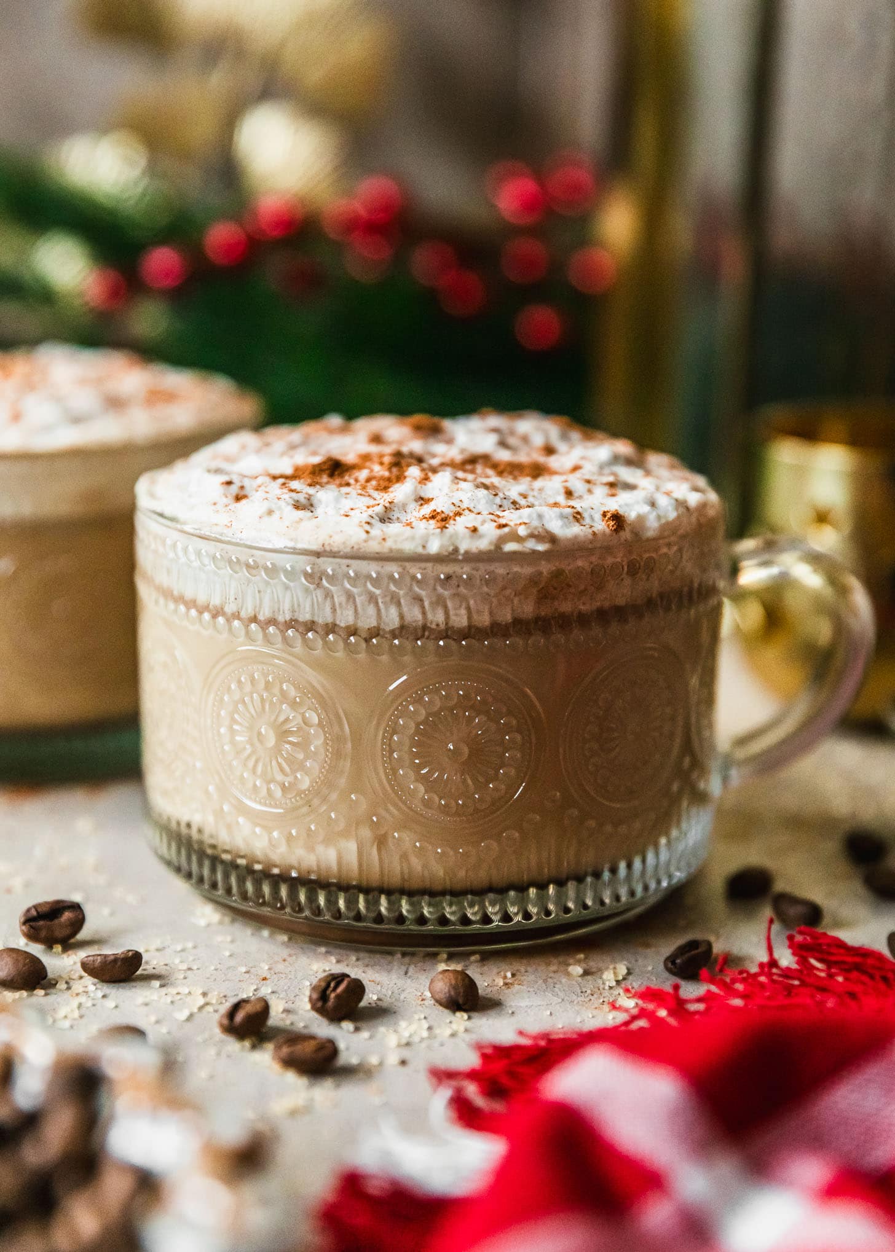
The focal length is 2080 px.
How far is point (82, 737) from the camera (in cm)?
40.6
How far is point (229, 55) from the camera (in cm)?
60.8
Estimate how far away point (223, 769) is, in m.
0.333
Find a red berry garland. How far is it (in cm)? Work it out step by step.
Location: (384, 239)
Edges: (90, 273), (605, 250)
Span in pixels = sqrt((605 - 90)^2 + (273 - 250)^2) = 516 px
Real span ≈ 13.8 cm
Depth = focal length * real span / span in pixels = 2080 * 13.8 / 516 = 55.6 cm
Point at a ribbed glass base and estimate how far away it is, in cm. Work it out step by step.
Location: (440, 909)
Edges: (181, 875), (699, 864)
Span in pixels = sqrt((699 - 181)^2 + (875 - 864)^2) = 518 px
Real span ≈ 8.4 cm
Depth = focal length * real span / span in pixels = 2080 * 8.4 / 518 = 33.7 cm
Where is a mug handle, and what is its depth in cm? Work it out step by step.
Location: (833, 663)
Edges: (790, 760), (812, 547)
Span in pixels = sqrt((812 - 790)^2 + (760 - 547)^2) = 214 px
Real span ≈ 3.8 cm
Depth = focal length * real span / span in pixels = 2080 * 3.8 / 214 = 36.9 cm
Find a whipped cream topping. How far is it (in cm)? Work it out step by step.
Location: (428, 487)
Edges: (137, 487), (713, 492)
Span in pixels = sqrt((713 - 137)^2 + (492 - 487)^2) = 576 px
Real span ≈ 9.2 cm
Depth = focal length * real span / span in pixels = 2080 * 9.2 / 576 = 33.2 cm
